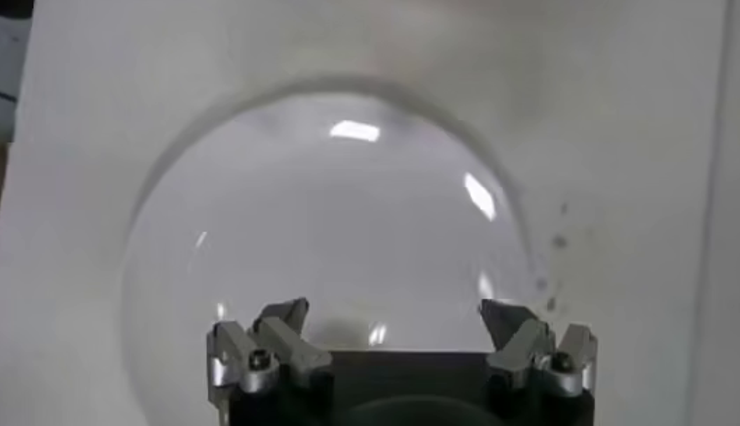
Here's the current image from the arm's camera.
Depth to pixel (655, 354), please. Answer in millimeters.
416 millimeters
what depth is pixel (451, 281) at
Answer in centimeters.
38.4 centimeters
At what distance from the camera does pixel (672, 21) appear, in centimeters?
41.8 centimeters
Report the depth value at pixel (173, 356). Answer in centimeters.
34.3 centimeters
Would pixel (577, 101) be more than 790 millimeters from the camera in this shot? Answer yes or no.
no
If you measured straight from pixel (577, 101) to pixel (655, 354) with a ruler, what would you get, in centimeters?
24.1 centimeters
